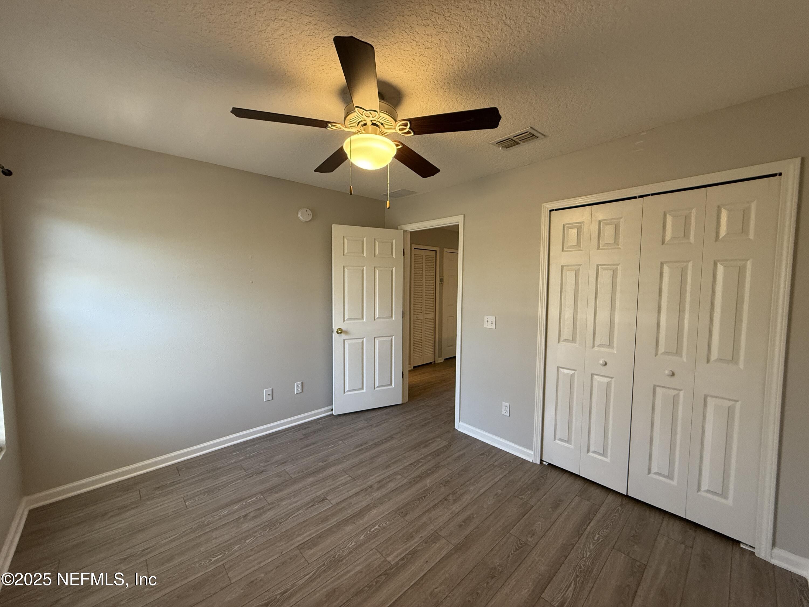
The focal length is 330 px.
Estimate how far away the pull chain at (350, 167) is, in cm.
158.7
